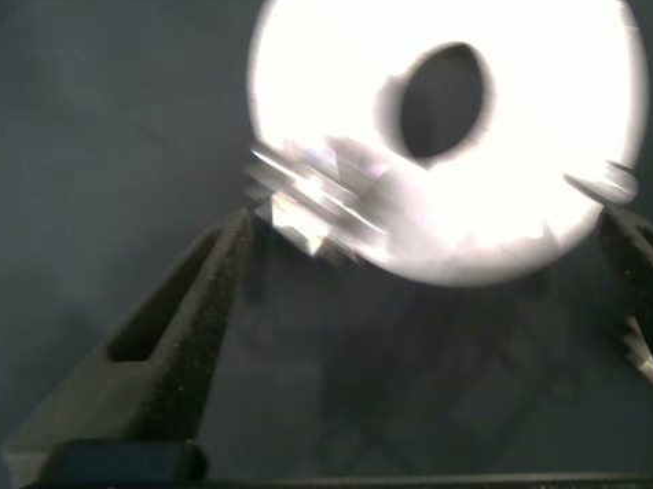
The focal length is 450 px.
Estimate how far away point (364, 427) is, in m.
0.221
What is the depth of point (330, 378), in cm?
21.3
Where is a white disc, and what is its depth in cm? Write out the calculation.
Location: (484, 214)
Opposite edges: (260, 140), (639, 140)
Apparent span = 639 − 260 = 379 px
True span ≈ 15.7 cm
Distance from the camera = focal length × true span ÷ apparent span = 450 × 15.7 ÷ 379 = 18.6 cm
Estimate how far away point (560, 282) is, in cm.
20.1
